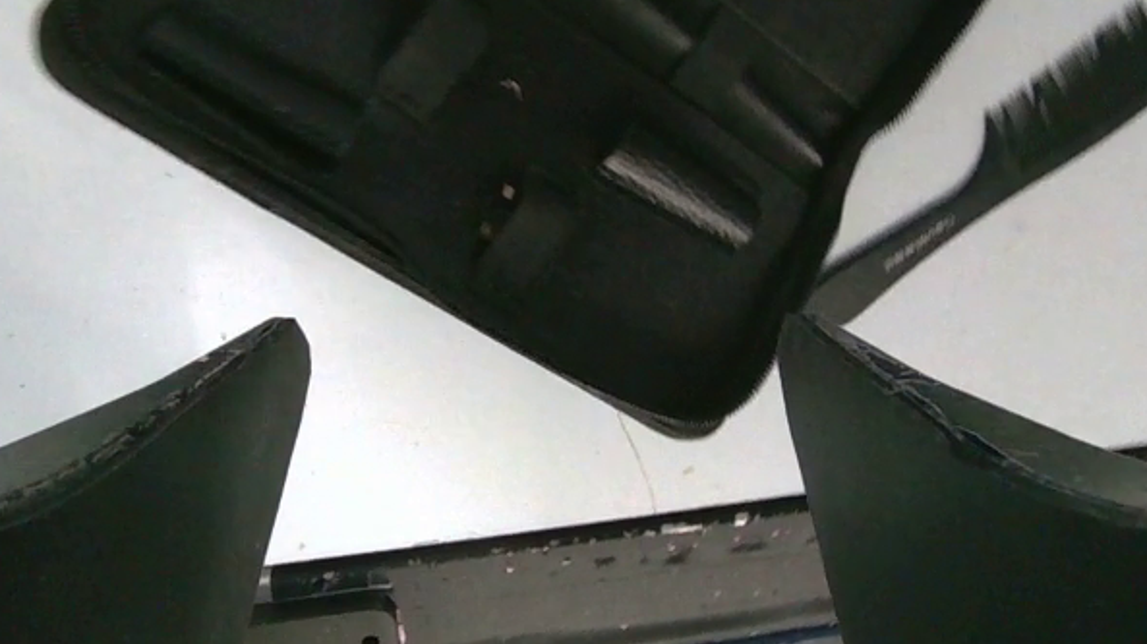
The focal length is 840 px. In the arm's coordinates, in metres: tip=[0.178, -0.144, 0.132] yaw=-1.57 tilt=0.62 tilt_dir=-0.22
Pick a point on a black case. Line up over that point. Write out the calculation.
Black case: pixel (529, 12)
Spot straight below the gripper: (496, 219)
Gap right in the picture ~ 0.013 m
Gap up in the picture ~ 0.056 m
Picture right, in the arm's axes = (cos(yaw), sin(yaw)) = (cos(-1.57), sin(-1.57)) = (0.001, -1.000)
Picture up, in the arm's axes = (-sin(yaw), cos(yaw)) = (1.000, 0.001)
Move = gap right * picture right + gap up * picture up = 0.013 * (0.001, -1.000) + 0.056 * (1.000, 0.001) = (0.056, -0.013) m
Goal = tip + move = (0.178, -0.144) + (0.056, -0.013) = (0.234, -0.157) m
Length of the move = sqrt(0.056**2 + (-0.013)**2) = 0.057 m
Lined up before the move (within 0.02 m)? 0.057 >= 0.02, so no
